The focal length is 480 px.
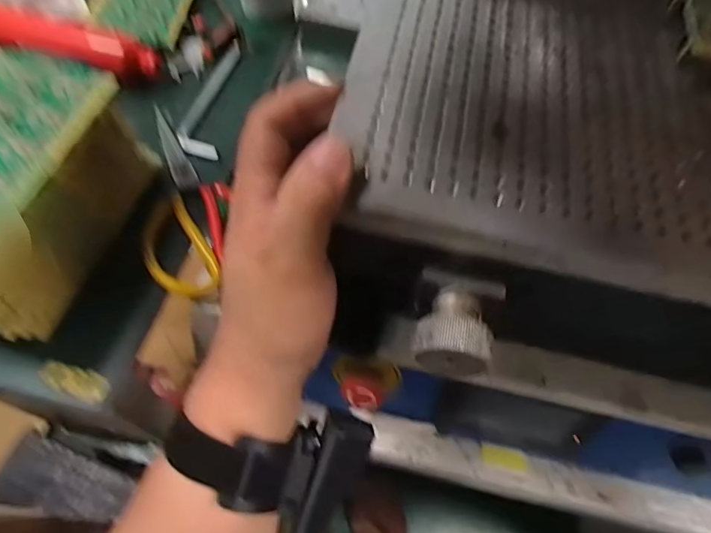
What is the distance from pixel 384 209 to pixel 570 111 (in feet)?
0.378

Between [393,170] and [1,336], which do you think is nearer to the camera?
[393,170]

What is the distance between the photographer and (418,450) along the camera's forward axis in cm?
47.6

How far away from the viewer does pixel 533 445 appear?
480 millimetres

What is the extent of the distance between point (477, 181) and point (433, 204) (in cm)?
2.5

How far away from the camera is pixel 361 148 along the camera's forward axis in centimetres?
21.8

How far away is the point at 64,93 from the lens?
0.327 m

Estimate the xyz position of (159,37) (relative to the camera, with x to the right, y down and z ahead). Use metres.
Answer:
(-0.205, -0.239, 0.489)

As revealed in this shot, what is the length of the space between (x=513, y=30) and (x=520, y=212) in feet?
0.410

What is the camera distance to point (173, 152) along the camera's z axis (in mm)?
422

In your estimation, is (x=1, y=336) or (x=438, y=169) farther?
(x=1, y=336)

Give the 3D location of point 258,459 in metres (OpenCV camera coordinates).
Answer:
(-0.047, 0.092, 0.228)

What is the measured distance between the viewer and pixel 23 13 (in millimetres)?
456

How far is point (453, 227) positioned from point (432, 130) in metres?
0.054

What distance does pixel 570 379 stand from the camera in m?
0.372

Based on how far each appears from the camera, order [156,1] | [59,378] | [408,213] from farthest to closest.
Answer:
[156,1]
[59,378]
[408,213]

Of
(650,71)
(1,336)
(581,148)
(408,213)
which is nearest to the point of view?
(408,213)

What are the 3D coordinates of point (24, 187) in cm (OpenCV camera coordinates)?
(-20.7, -4.9, 28.8)

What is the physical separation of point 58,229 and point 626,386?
0.419 m

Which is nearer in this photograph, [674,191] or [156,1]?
[674,191]

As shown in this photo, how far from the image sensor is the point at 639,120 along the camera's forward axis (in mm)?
245

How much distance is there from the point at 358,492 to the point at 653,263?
842 mm

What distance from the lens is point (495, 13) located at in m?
0.277
